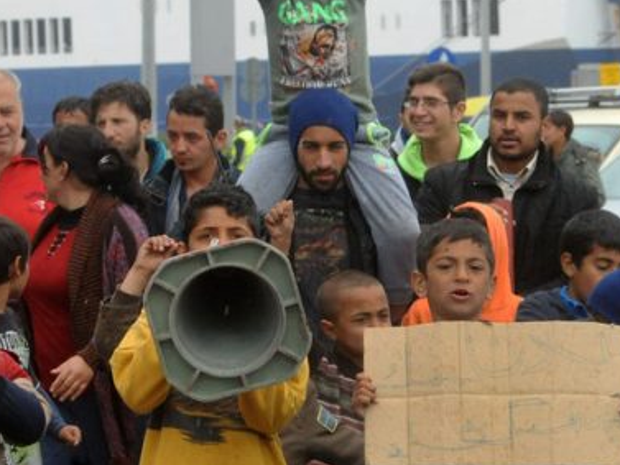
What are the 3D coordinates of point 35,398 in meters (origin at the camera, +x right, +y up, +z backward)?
(-0.73, -0.44, -6.65)

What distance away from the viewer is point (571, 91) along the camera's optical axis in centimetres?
2514

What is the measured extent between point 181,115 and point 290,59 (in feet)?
2.01

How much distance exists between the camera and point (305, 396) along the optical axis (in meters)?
6.21

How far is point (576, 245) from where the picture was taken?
751cm

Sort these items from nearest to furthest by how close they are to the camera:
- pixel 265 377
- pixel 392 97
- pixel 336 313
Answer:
1. pixel 265 377
2. pixel 336 313
3. pixel 392 97

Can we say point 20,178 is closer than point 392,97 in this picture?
Yes

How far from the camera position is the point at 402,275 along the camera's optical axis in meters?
7.84

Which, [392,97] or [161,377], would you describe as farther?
[392,97]

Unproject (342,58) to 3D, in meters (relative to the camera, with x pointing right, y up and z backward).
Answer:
(0.11, 0.56, -8.20)

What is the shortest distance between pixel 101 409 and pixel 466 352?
296 cm

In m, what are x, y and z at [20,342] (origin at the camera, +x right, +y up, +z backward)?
(-0.89, -0.34, -7.71)

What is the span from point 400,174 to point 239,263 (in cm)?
219

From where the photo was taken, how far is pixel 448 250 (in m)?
6.42

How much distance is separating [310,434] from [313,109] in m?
1.13

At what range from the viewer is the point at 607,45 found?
260 ft

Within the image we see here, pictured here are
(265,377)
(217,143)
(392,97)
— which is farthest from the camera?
(392,97)

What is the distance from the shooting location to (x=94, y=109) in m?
10.1

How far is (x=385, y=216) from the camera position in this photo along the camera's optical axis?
25.4ft

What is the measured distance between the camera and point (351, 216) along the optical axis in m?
7.79

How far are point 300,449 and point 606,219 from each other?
48.1 inches

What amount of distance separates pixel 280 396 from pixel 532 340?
0.63 m

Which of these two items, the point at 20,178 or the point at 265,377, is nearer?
the point at 265,377
